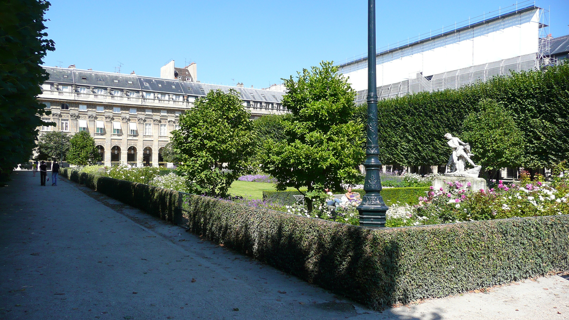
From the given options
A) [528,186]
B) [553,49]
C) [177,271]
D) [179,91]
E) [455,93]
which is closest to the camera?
[177,271]

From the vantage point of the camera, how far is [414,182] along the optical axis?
21.4 m

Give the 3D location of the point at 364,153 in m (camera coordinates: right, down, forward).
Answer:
(2.50, -0.21, 12.12)

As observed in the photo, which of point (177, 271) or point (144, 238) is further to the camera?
point (144, 238)

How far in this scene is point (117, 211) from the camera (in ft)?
47.2

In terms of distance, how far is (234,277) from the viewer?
21.5 feet

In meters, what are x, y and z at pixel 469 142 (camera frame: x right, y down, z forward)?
(10.16, -0.96, 21.30)

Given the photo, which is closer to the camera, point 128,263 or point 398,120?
point 128,263

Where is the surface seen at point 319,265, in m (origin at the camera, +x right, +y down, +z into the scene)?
(0.54, 1.63, 6.00)

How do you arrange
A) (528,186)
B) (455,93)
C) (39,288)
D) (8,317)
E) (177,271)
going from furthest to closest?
1. (455,93)
2. (528,186)
3. (177,271)
4. (39,288)
5. (8,317)

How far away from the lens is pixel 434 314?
495cm

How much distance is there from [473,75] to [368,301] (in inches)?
1434

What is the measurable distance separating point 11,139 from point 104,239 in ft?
9.67

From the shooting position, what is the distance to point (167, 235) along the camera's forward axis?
1044 cm

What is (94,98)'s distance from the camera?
201 feet

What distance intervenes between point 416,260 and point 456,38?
1635 inches

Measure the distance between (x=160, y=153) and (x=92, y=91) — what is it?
14.6m

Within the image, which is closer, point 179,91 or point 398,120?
point 398,120

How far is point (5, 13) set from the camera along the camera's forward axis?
3.34 m

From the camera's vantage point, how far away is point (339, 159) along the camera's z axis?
38.3 feet

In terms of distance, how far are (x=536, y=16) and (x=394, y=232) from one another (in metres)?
38.7

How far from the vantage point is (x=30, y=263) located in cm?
679

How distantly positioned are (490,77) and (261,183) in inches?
872
